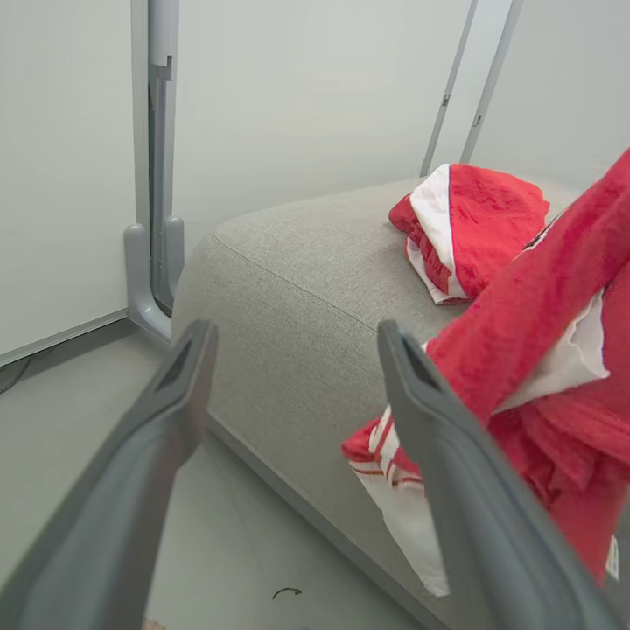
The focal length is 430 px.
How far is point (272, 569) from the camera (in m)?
0.510
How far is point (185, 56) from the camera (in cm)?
66.0
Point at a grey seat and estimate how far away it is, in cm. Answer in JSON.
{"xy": [298, 276], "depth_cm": 44.1}
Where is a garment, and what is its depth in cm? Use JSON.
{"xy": [470, 217], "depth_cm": 39.1}
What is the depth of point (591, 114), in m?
1.220
